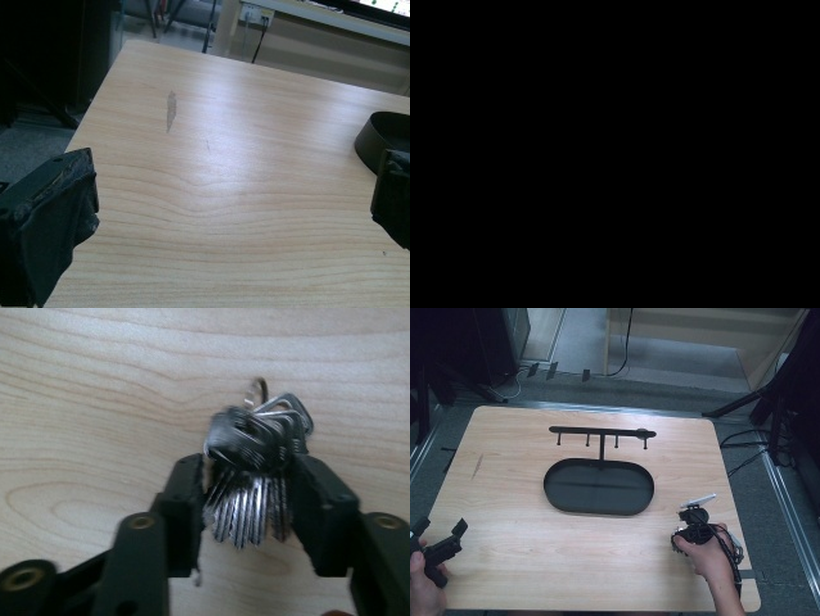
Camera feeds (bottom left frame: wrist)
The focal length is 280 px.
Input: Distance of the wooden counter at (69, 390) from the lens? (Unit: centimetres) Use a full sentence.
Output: The range from the camera to the wooden counter at (69, 390) is 11.6cm.
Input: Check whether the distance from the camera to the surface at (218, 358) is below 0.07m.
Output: no
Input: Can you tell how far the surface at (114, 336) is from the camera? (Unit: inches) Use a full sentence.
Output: The distance between the lens and the surface at (114, 336) is 4.4in.
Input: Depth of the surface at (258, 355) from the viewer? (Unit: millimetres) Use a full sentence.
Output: The surface at (258, 355) lies at roughly 104mm from the camera.
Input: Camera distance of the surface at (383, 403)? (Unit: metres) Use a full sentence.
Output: From the lens, the surface at (383, 403) is about 0.100m away.
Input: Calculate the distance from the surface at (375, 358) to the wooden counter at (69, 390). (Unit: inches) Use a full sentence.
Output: As the crow flies, the surface at (375, 358) to the wooden counter at (69, 390) is 4.7in.
